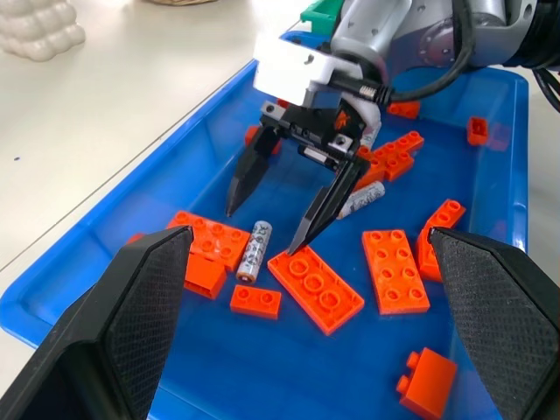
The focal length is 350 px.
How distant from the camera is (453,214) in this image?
24.4cm

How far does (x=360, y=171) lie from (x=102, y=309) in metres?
0.189

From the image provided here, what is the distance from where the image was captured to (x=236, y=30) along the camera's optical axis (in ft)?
1.633

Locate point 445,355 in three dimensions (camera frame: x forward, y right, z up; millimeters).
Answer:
(197, 97, -82)

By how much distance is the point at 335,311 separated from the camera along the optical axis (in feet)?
0.676

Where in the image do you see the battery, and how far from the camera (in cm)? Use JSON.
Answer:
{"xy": [255, 252], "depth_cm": 23.0}

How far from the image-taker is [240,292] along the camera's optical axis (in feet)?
0.701

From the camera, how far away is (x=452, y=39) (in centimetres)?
20.6

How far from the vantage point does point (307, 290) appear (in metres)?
0.211

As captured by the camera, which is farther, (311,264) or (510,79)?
(510,79)

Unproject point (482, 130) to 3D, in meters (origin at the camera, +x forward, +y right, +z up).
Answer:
(0.314, 0.189, 0.077)

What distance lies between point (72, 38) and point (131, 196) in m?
0.381

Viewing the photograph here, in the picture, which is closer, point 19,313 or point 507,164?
point 19,313

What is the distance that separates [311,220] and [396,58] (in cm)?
11.7

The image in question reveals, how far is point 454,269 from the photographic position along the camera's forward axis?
0.088 meters

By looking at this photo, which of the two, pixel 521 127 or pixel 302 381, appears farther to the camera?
pixel 521 127

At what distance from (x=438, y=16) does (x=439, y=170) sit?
0.131 meters

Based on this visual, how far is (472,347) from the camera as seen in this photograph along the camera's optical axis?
7.9 cm
